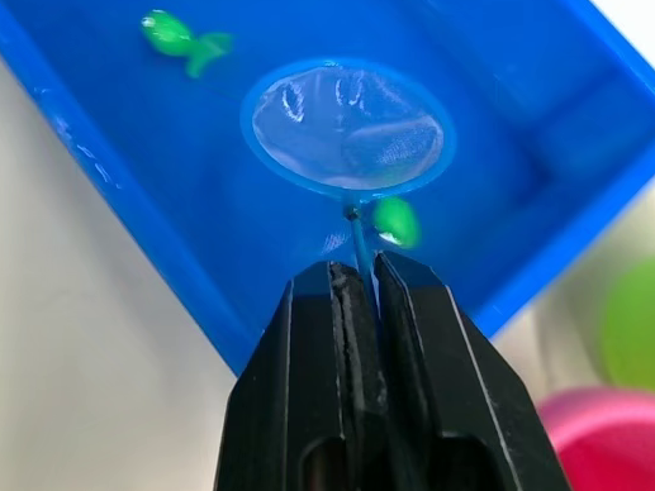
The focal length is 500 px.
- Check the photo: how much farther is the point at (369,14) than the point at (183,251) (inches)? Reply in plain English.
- The point at (369,14) is 4.0 in farther back.
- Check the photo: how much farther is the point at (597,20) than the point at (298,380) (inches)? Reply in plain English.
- The point at (597,20) is 5.7 in farther back.
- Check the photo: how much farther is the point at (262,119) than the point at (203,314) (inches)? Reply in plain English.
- The point at (262,119) is 1.2 in farther back.
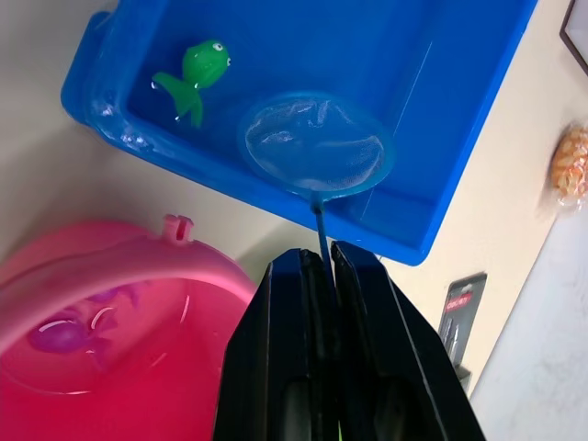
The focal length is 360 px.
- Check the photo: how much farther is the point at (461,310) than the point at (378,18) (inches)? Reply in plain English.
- The point at (461,310) is 8.4 in farther back.
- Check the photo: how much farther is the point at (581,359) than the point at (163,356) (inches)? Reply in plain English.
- The point at (581,359) is 13.4 in farther back.
